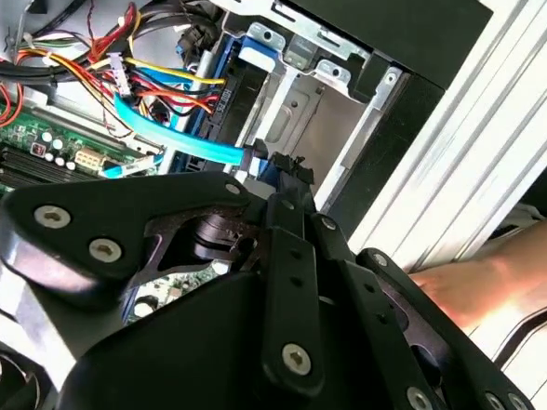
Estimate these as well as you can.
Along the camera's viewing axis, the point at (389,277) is 4.5 in out.
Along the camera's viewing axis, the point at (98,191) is 3.3 in out.
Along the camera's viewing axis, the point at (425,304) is 4.3 in out.
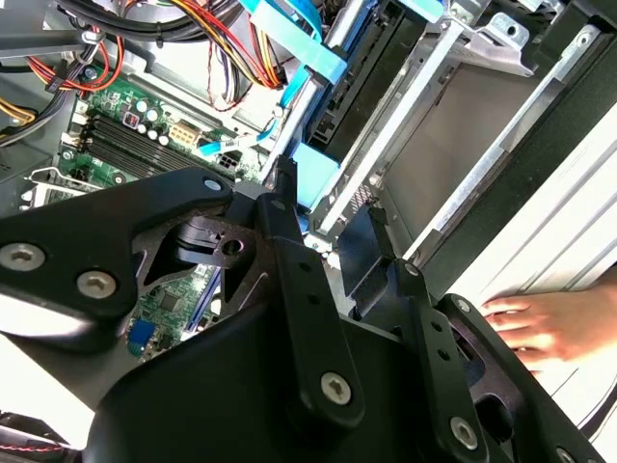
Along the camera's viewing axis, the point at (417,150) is 11.4 in out.
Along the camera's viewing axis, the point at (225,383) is 2.5 in out.
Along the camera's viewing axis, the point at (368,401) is 2.8 in out.
